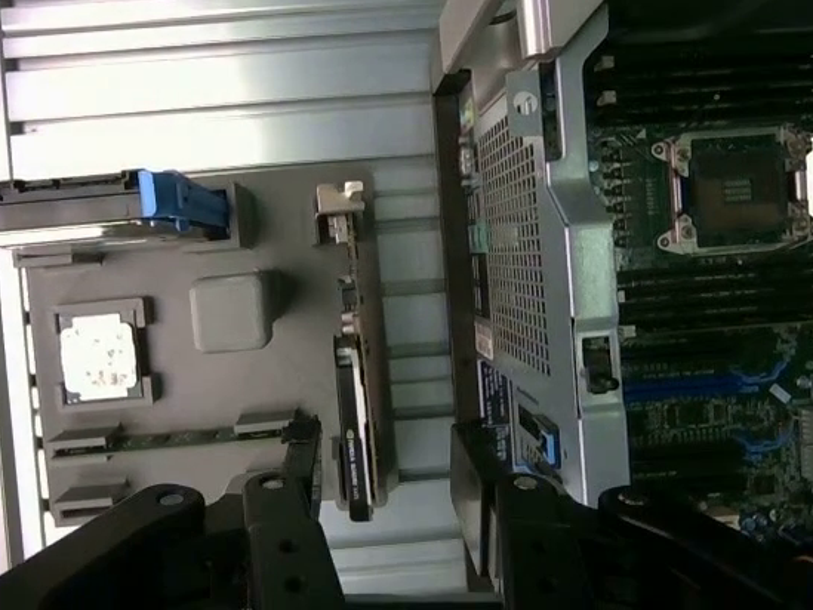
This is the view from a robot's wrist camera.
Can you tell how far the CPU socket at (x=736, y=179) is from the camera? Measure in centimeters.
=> 35.0 cm.
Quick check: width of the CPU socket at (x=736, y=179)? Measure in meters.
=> 0.082 m.
